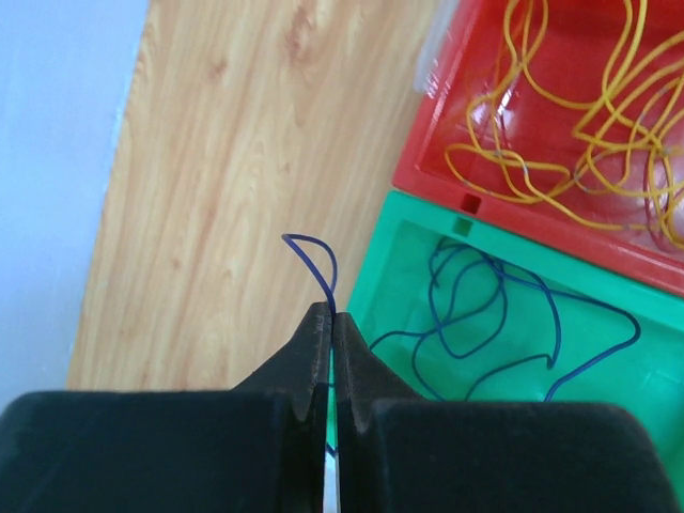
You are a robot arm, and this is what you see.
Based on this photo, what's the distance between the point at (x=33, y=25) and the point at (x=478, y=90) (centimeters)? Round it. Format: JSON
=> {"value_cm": 29}
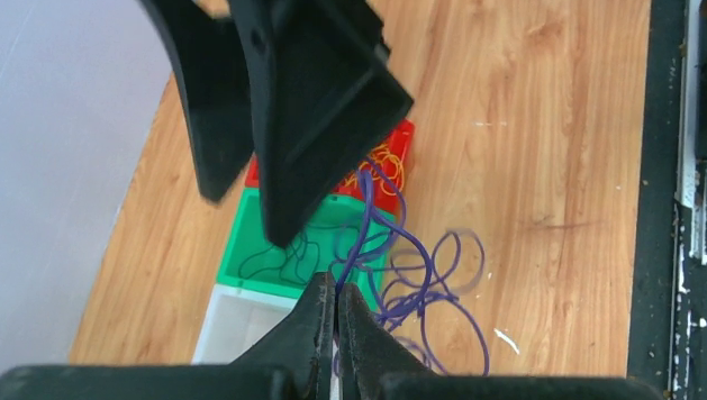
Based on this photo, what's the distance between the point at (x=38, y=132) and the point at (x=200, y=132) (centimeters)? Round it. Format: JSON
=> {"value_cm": 52}
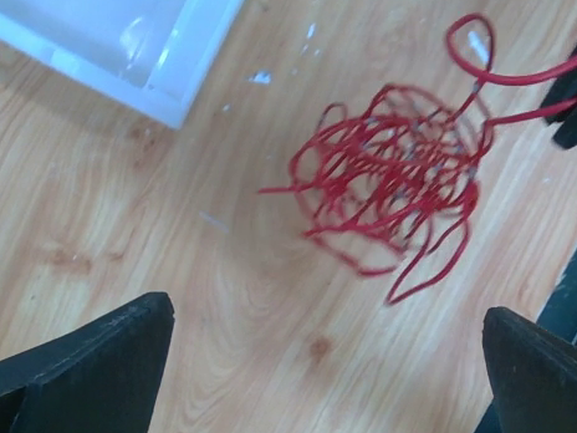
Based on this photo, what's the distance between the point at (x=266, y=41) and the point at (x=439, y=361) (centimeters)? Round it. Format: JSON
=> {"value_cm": 23}
